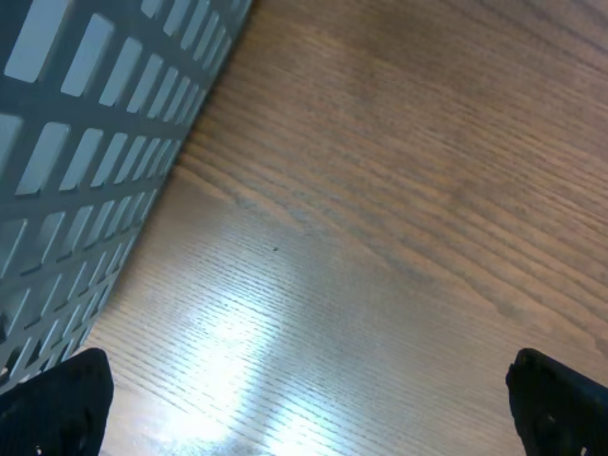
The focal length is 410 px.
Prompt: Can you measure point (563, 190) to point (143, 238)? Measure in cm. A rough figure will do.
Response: 33 cm

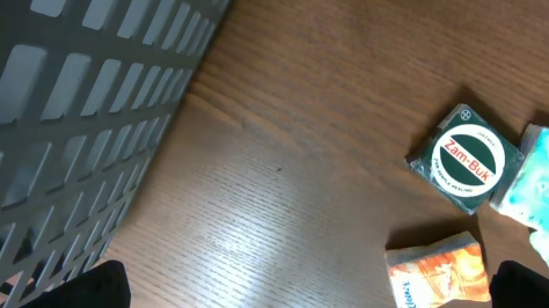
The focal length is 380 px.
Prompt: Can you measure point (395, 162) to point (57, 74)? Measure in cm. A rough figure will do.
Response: 25 cm

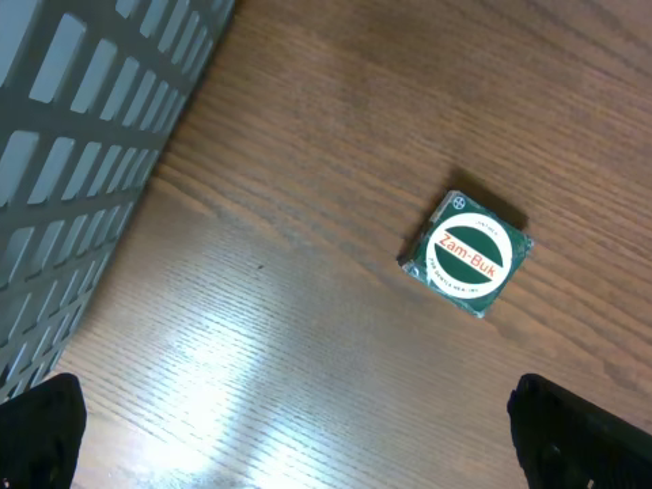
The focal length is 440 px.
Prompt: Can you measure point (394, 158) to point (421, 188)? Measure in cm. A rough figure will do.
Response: 3 cm

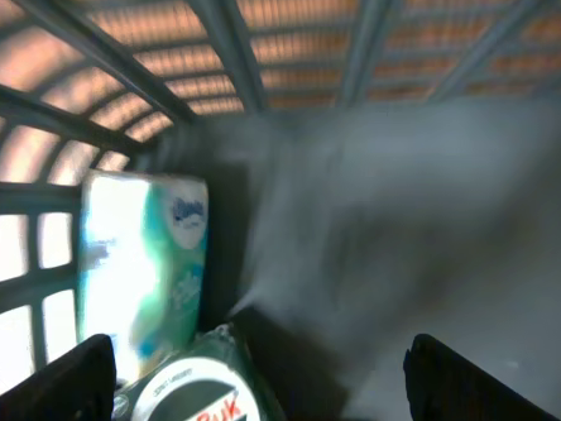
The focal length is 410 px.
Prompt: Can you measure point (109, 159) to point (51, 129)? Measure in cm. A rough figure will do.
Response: 4 cm

